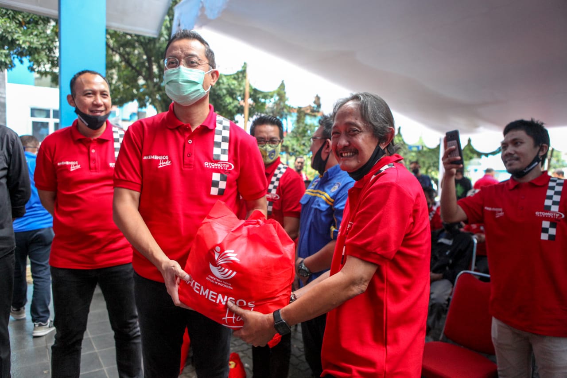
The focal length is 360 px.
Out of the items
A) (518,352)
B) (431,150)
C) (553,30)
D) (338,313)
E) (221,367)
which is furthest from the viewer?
(431,150)

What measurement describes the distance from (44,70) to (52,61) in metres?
0.30

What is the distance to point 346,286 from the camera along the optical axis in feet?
4.18

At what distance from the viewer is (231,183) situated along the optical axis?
1.80m

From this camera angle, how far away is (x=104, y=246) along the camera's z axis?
2.36 meters

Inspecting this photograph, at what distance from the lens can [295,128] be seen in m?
10.8

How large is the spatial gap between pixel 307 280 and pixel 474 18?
112 inches

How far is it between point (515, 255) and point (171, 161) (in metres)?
2.13

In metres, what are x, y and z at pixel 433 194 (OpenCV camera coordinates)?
(2.11, 0.07, 5.12)

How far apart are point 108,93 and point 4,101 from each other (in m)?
3.12

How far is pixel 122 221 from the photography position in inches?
65.3

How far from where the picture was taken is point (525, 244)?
2252mm

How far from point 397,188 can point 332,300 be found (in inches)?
18.0

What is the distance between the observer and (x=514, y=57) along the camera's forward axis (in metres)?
3.99

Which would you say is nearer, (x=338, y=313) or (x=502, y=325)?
(x=338, y=313)

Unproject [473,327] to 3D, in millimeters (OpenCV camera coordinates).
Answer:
(1449, 1056, 2777)

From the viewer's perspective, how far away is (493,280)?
241cm

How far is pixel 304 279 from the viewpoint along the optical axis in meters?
2.53

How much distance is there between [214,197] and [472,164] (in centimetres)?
1903

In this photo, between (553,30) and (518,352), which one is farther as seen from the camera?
(553,30)

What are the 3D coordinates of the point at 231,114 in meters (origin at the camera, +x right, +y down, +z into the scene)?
(-1.68, -2.41, 11.88)

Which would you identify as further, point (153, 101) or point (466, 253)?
point (153, 101)

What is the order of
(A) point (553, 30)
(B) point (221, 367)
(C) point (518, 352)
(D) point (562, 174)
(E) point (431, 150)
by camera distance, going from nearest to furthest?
1. (B) point (221, 367)
2. (C) point (518, 352)
3. (A) point (553, 30)
4. (D) point (562, 174)
5. (E) point (431, 150)
